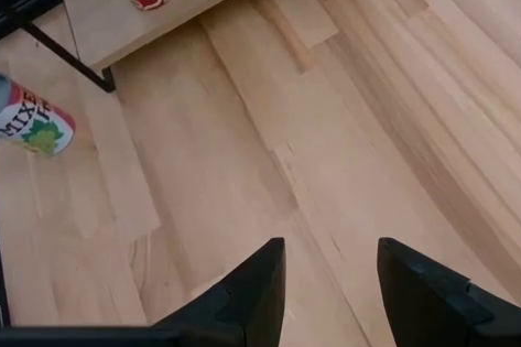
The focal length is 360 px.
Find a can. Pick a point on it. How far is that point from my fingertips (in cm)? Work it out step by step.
Where the fingertips would meet: at (336, 251), depth ≈ 10.9 cm
Can: at (4, 110), depth ≈ 37.2 cm
Ahead = object depth - fingertip depth = 37.2 - 10.9 = 26.3 cm
Right of the fingertips ≈ -32.2 cm
Down from the fingertips ≈ -10.2 cm
Total distance = sqrt(ahead^2 + right^2 + down^2) = sqrt(26.3^2 + (-32.2)^2 + (-10.2)^2) = 42.8 cm
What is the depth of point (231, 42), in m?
0.439
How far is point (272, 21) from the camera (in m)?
0.436
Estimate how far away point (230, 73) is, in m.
0.424
